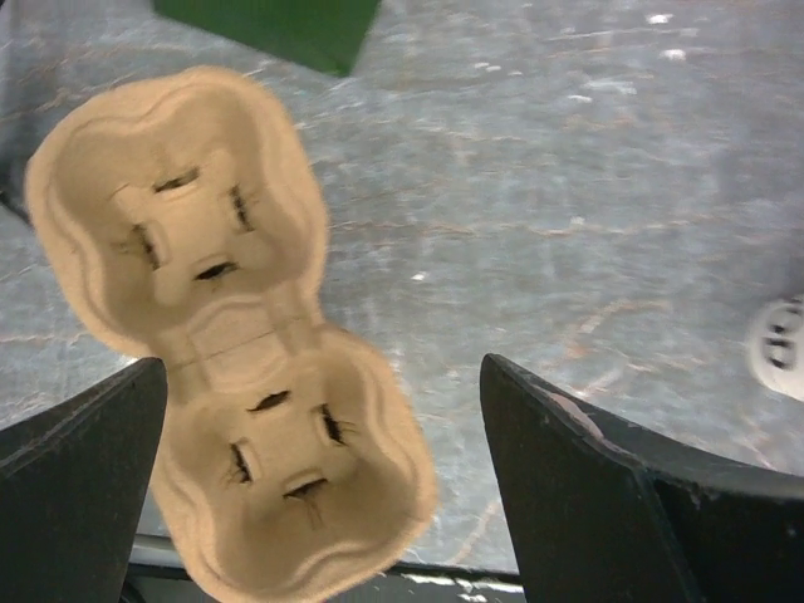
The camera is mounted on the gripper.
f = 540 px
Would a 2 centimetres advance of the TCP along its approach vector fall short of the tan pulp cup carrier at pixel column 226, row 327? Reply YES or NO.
YES.
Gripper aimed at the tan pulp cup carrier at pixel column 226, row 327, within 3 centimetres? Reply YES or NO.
NO.
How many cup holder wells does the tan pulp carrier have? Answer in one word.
Two
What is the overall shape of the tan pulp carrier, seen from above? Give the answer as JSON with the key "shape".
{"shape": "figure eight"}
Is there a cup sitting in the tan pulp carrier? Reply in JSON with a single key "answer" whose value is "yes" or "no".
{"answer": "no"}
